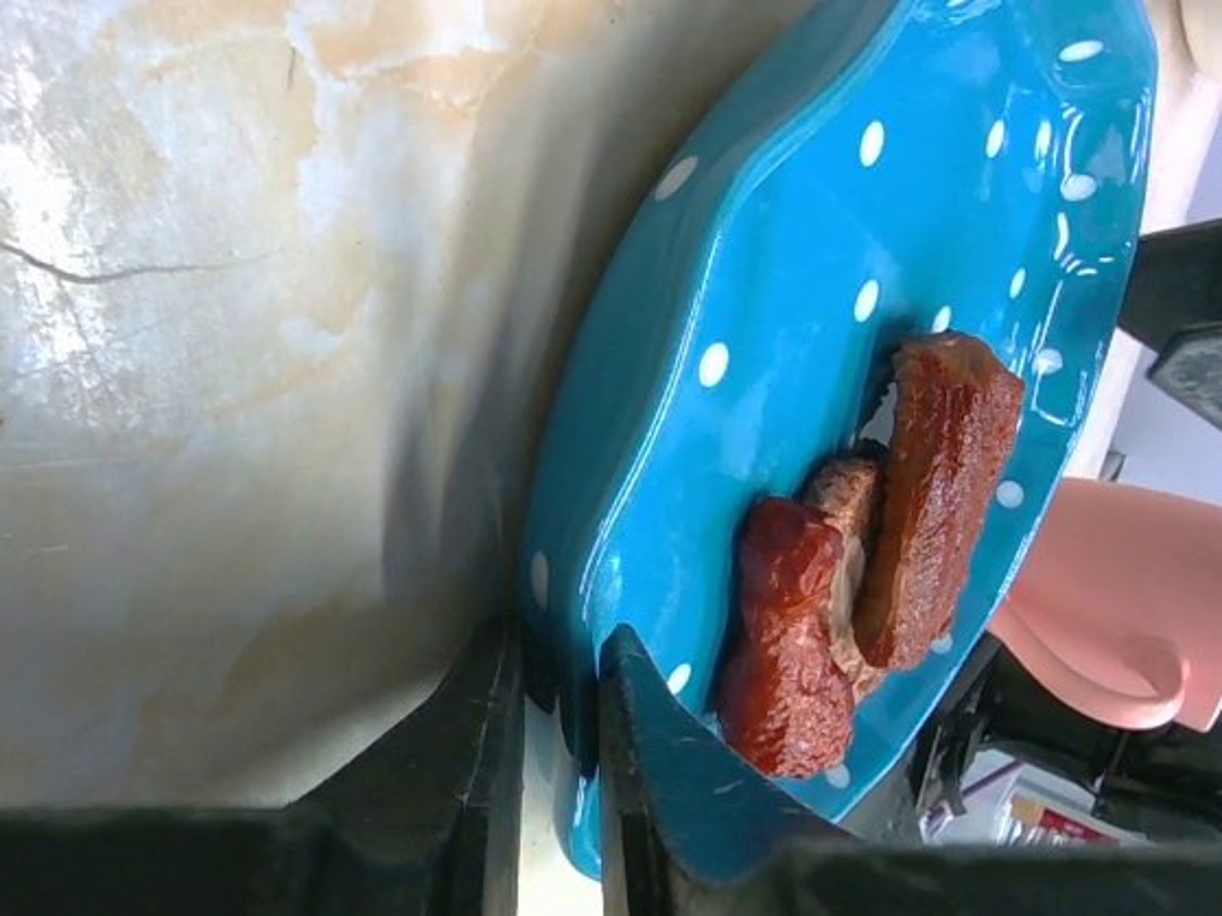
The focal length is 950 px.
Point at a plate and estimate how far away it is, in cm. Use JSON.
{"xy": [897, 195], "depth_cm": 16.7}
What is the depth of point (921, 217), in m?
0.176
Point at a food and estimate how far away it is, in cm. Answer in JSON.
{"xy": [960, 392], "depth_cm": 17.5}
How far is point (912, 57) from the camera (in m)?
0.150
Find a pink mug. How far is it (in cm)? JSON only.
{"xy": [1135, 602], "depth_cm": 33.4}
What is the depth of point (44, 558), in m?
0.090
